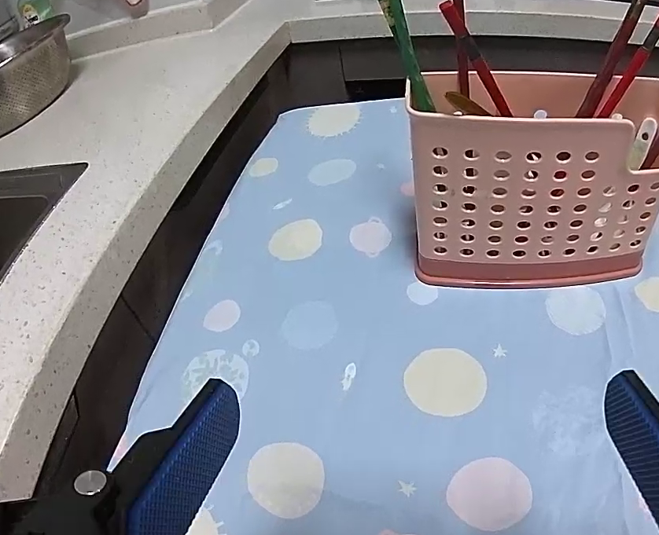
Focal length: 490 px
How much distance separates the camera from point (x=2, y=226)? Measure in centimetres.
Depth: 45.8 centimetres.

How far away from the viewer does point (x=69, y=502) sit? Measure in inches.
About 2.7 inches from the camera.

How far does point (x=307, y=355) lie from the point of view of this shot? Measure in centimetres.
33.6 centimetres from the camera.

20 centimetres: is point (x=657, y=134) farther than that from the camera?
yes

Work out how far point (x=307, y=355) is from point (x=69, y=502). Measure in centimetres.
Just about 26.9 centimetres.

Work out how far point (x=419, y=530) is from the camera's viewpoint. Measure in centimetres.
Its depth is about 24.1 centimetres.

